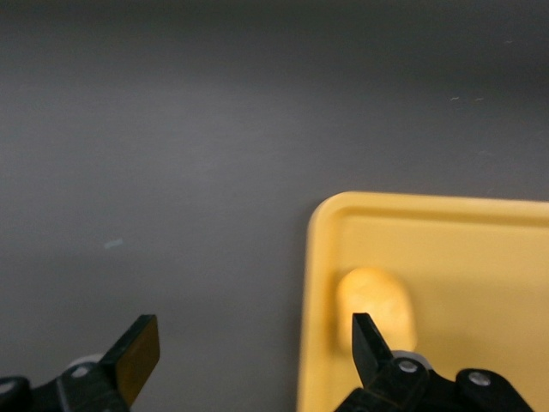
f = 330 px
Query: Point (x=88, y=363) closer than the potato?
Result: Yes.
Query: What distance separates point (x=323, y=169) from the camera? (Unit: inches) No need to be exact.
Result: About 14 inches.
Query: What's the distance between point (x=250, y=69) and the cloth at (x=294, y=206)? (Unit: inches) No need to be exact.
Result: I can't spot any cloth.
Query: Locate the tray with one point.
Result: (x=481, y=250)
